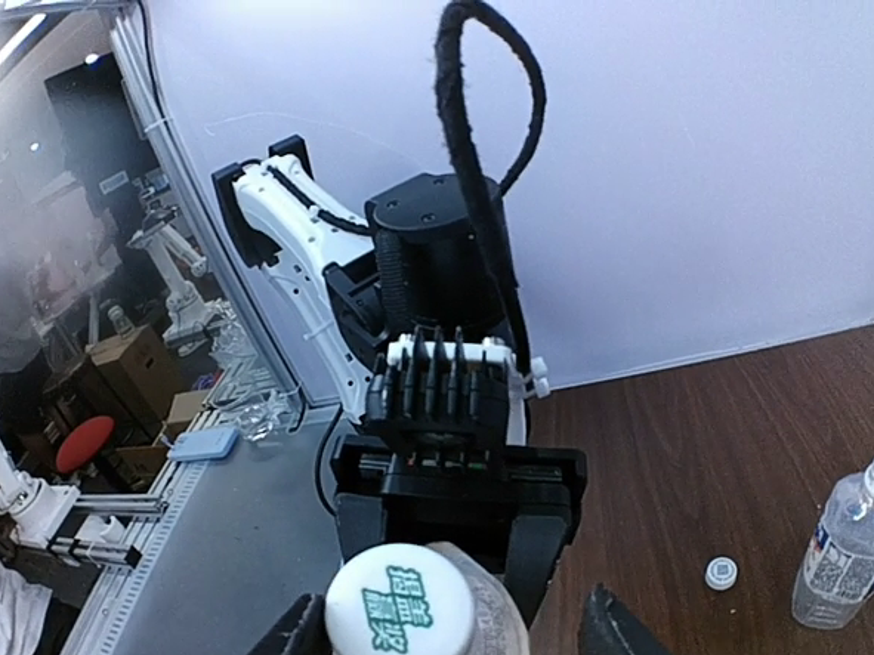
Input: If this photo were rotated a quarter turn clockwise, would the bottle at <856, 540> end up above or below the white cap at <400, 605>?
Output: Below.
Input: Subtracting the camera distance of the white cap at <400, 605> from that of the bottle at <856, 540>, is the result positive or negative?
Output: Positive.
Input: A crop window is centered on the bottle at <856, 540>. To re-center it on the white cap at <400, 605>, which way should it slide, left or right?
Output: Left.
